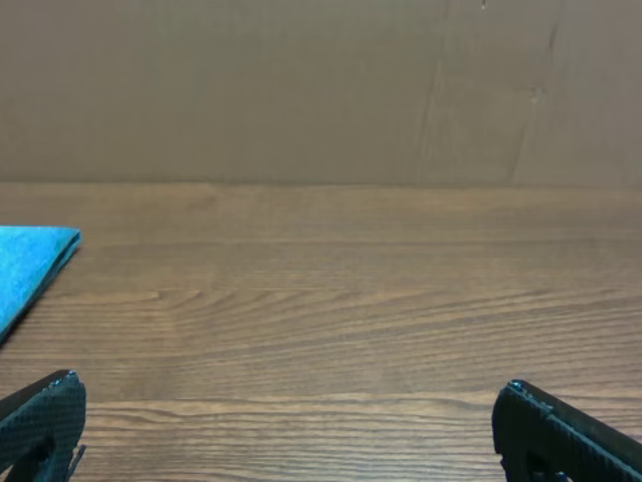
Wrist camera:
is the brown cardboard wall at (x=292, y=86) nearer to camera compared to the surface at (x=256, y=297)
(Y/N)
N.

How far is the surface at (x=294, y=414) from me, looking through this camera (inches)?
11.2 inches.

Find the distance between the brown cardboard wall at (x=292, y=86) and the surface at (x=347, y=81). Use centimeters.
7.0 centimeters.

